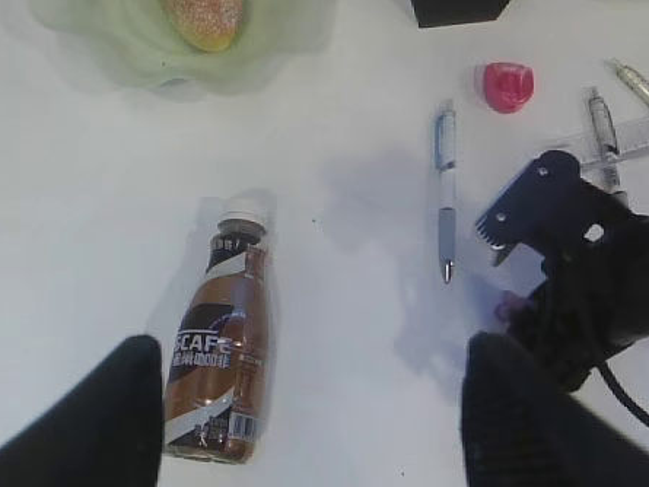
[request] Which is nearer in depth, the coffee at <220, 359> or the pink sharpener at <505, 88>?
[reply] the coffee
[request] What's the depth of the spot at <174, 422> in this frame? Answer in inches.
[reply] 16.3 inches
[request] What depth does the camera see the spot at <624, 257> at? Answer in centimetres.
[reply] 37.6 centimetres
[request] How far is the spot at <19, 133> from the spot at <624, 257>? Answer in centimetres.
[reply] 39.3 centimetres
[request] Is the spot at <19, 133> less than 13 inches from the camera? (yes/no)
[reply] no
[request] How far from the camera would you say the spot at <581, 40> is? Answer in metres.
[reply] 0.618 metres
